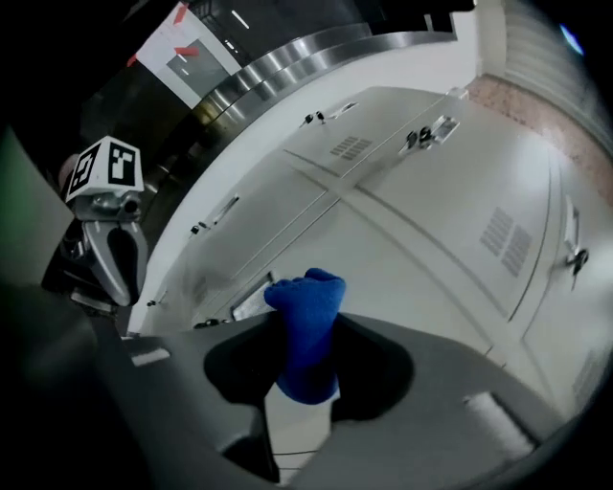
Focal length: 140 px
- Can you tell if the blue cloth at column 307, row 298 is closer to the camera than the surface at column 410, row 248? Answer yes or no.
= Yes.
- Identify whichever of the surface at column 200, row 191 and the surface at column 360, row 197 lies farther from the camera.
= surface at column 200, row 191
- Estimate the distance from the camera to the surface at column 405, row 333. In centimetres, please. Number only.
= 5.6
